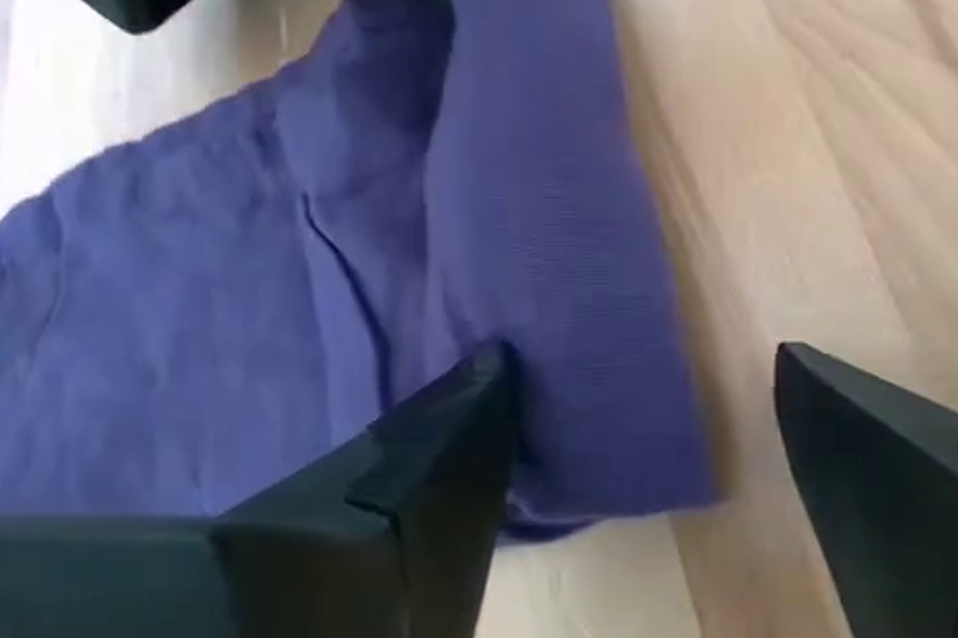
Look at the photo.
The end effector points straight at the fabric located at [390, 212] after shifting 5.1 centimetres left and 1.7 centimetres up.
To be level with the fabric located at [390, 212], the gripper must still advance 4.2 centimetres.
